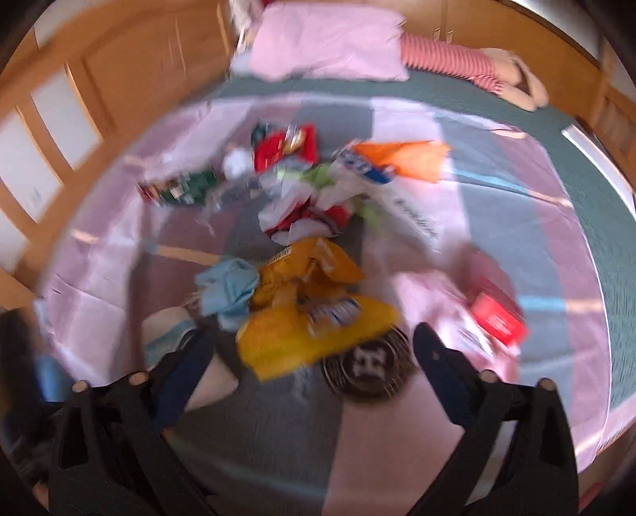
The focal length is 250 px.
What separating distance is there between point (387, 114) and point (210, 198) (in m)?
0.38

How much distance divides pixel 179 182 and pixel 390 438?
0.40 metres

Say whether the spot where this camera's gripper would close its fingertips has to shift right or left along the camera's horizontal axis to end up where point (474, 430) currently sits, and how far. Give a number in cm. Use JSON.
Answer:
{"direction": "right", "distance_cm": 4.2}

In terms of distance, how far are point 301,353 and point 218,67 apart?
0.96m

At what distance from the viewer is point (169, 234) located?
0.29 metres

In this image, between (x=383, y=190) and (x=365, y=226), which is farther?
(x=365, y=226)

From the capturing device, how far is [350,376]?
18.9cm

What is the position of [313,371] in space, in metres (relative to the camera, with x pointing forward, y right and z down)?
(0.195, -0.002, 0.098)

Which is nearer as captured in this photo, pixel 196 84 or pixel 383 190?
pixel 383 190

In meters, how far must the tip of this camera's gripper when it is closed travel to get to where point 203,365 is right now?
0.06

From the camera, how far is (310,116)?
1.406 ft

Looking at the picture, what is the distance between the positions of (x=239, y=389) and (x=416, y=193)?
303mm

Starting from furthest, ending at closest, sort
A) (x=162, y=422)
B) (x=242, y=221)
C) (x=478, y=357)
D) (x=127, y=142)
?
(x=127, y=142)
(x=242, y=221)
(x=478, y=357)
(x=162, y=422)

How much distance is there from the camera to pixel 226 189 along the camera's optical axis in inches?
11.12

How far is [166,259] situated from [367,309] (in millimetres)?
253

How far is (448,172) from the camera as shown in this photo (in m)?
0.31

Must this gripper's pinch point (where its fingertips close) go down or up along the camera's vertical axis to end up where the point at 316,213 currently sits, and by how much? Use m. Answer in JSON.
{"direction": "up", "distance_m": 0.077}

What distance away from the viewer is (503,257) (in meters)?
0.23

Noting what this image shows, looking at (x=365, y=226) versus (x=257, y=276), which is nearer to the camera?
(x=257, y=276)

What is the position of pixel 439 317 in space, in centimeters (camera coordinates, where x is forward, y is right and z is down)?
(16.9, 9.7, 4.7)

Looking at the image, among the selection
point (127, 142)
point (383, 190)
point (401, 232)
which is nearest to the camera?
point (383, 190)

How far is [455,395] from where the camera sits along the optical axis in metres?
0.07

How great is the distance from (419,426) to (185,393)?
0.18 metres

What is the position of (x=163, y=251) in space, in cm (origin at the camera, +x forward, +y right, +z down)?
(27.9, -19.9, -0.9)

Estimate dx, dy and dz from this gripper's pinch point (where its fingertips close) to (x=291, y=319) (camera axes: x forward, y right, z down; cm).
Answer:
(2.2, -1.6, 0.2)

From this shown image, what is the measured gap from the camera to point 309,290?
0.17 metres

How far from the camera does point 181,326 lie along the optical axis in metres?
0.18
